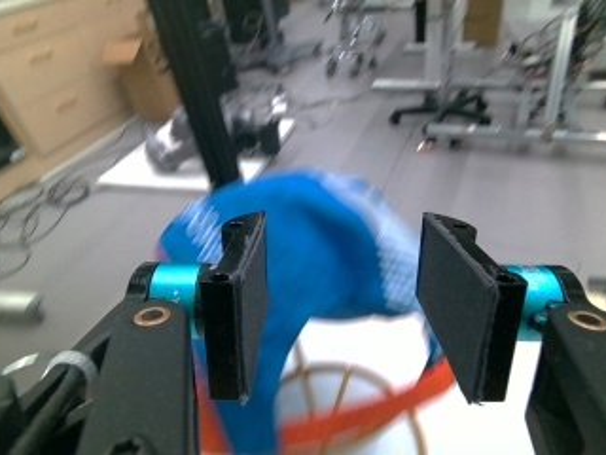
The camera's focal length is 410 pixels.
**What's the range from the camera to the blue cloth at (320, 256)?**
16.3 centimeters

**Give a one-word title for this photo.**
Gripper

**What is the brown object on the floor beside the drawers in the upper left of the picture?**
A cardboard box

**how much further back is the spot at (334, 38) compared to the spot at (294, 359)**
290.8 centimeters

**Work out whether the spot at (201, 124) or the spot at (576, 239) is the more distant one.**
the spot at (576, 239)

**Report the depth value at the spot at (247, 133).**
197.3 centimeters

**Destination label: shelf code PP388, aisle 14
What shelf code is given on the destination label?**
The shelf code is PP388.

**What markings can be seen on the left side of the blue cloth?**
It has blurry white markings that look like lettering.

